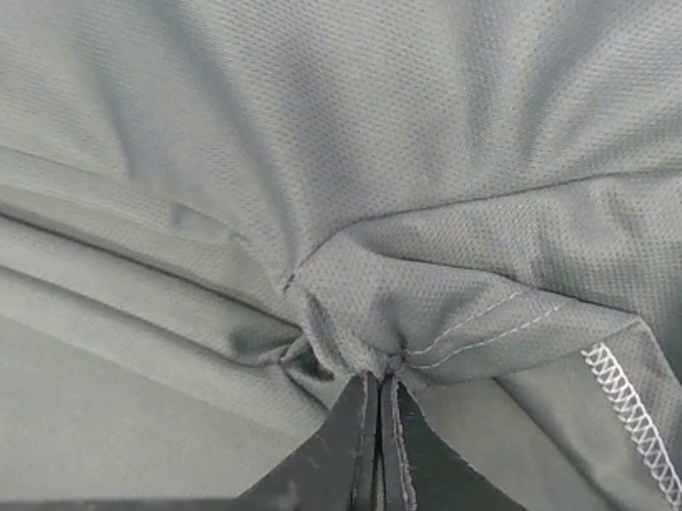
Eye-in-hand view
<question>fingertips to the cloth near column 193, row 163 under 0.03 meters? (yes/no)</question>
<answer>No.</answer>
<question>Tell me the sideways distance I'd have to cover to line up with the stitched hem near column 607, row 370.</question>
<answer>Right: 57 millimeters.</answer>
